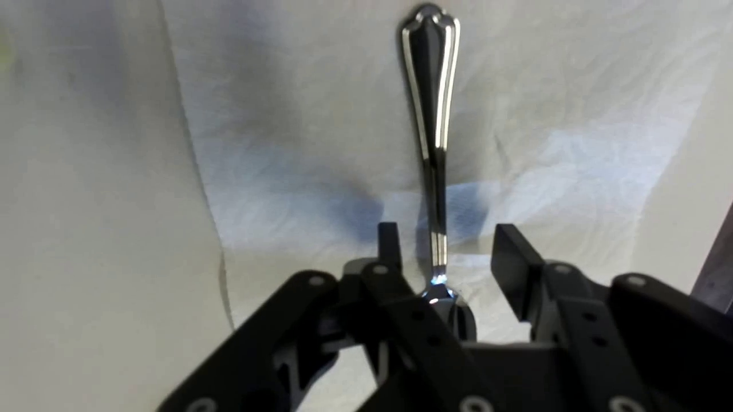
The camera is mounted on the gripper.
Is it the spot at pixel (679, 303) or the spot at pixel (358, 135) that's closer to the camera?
The spot at pixel (679, 303)

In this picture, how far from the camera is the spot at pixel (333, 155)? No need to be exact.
About 6in

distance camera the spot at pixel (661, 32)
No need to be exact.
About 6in

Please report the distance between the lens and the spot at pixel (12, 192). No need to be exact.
About 6in

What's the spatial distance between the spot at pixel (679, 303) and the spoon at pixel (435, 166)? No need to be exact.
About 3in

